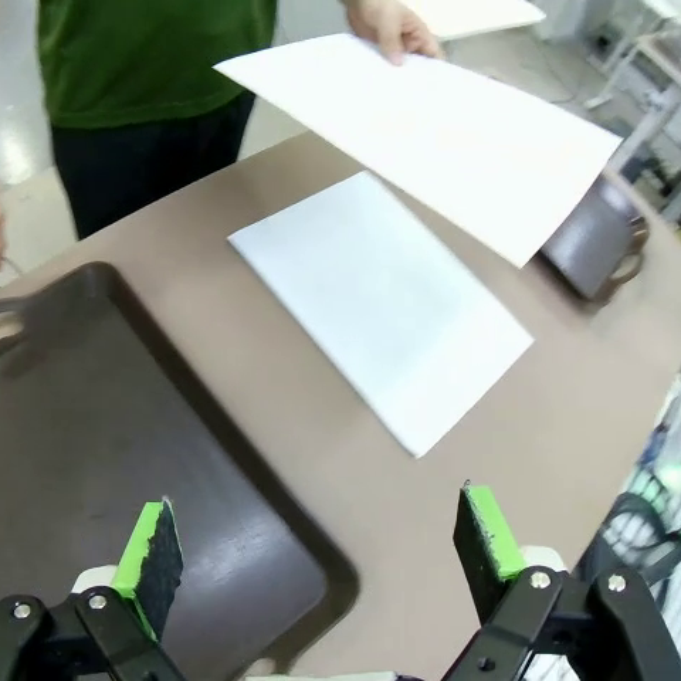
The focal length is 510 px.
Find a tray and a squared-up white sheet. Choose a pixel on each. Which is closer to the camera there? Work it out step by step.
Tray: at (27, 457), depth ≈ 39.5 cm
Squared-up white sheet: at (399, 315), depth ≈ 53.3 cm
Compare the depths: 39.5 < 53.3
Closer to the camera: tray
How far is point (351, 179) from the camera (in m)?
0.608
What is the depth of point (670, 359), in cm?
59.7
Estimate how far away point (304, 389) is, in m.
0.477
